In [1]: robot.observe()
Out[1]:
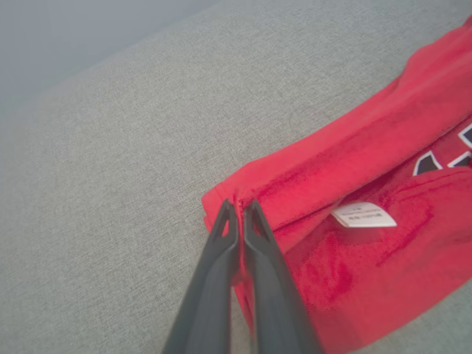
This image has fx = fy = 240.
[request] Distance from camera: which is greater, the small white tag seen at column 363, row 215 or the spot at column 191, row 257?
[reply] the spot at column 191, row 257
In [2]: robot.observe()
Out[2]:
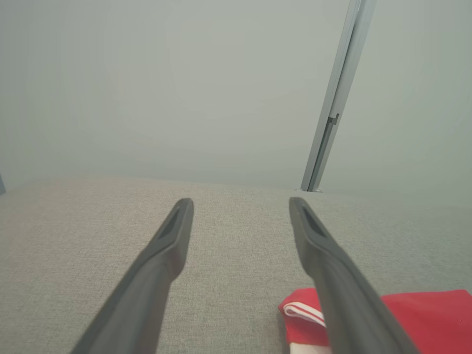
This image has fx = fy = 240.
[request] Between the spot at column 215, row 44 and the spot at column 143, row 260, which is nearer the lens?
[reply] the spot at column 143, row 260
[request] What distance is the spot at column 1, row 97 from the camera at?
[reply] roughly 61.3 cm
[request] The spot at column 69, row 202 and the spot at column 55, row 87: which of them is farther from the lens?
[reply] the spot at column 55, row 87
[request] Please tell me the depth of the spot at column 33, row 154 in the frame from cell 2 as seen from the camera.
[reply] roughly 68.2 cm
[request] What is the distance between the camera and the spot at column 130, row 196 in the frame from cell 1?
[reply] roughly 19.1 cm
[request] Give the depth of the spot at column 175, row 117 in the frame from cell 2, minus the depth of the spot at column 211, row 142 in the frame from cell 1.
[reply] 47.2 cm
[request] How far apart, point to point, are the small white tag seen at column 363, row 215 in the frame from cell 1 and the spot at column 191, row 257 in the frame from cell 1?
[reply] roughly 10.9 cm
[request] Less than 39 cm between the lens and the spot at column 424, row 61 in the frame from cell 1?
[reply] yep
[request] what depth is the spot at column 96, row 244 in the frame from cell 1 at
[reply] roughly 17.8 cm
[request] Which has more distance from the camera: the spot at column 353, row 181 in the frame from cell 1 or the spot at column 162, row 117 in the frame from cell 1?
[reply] the spot at column 162, row 117 in the frame from cell 1
